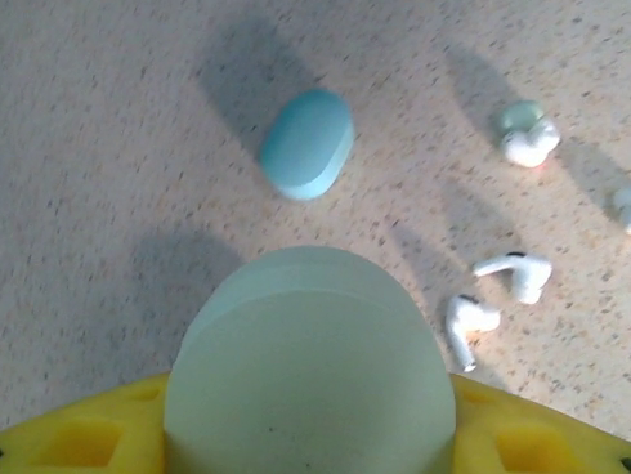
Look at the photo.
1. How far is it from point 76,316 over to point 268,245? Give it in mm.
Measured in 3D, the distance from point 76,316 to point 268,245 is 123 mm.
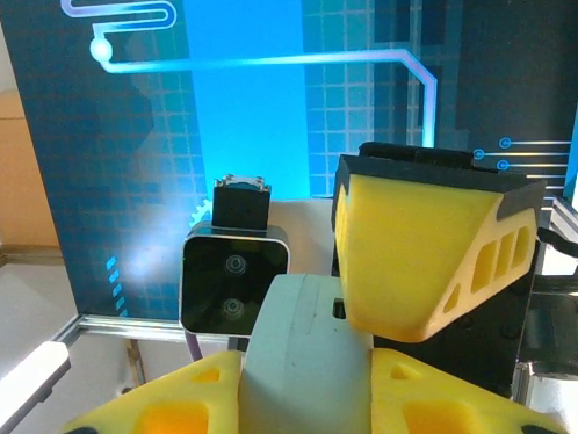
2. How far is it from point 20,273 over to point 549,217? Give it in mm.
Measured in 3D, the distance from point 20,273 to point 549,217 is 2161 mm.
